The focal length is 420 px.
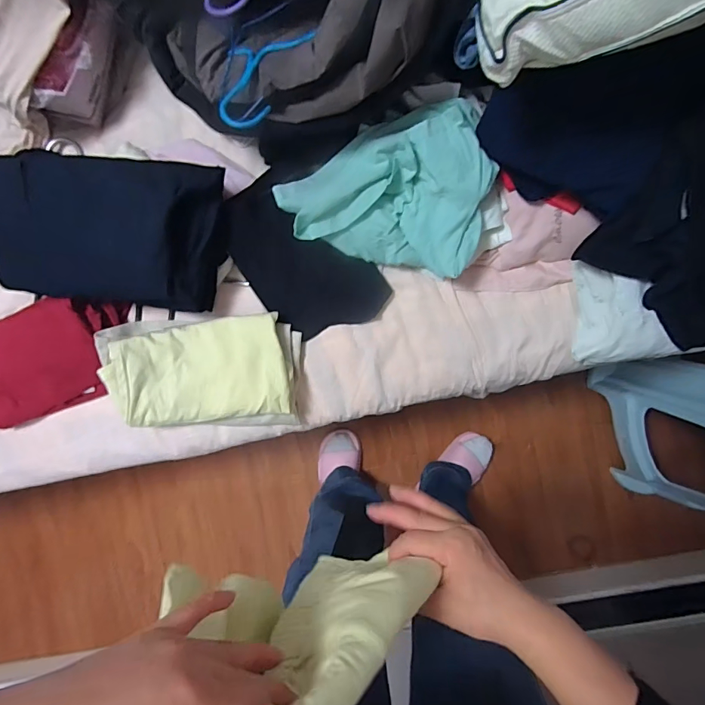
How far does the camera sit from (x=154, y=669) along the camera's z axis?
0.612 ft

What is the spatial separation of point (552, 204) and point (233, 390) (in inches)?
20.31

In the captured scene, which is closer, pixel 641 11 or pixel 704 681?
pixel 641 11

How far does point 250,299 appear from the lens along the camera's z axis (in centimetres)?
67.5

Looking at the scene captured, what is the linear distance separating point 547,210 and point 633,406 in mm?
614

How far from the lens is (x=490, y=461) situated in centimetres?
111.7

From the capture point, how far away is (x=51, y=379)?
0.670m

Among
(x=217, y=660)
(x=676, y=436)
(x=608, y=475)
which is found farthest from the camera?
(x=608, y=475)

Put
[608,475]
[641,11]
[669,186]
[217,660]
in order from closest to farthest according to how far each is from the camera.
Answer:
1. [217,660]
2. [641,11]
3. [669,186]
4. [608,475]

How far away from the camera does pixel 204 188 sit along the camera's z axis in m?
0.558

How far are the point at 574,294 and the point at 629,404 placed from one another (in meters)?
0.502

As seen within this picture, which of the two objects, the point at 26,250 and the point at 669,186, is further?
the point at 26,250

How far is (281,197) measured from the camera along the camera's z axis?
566 mm

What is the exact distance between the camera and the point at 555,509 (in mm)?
1143

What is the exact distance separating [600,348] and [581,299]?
7.5 centimetres

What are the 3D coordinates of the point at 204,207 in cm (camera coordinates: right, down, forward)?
(-19.9, -19.5, 56.8)

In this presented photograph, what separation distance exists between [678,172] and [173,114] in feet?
2.278

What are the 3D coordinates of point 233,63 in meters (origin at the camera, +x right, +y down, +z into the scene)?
(-0.132, -0.321, 0.470)

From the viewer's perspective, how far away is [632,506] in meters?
1.119

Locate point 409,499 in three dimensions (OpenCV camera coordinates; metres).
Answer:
(0.051, 0.131, 0.378)

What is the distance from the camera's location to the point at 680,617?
1280mm

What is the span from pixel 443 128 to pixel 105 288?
19.71 inches

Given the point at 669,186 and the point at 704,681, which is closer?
the point at 669,186
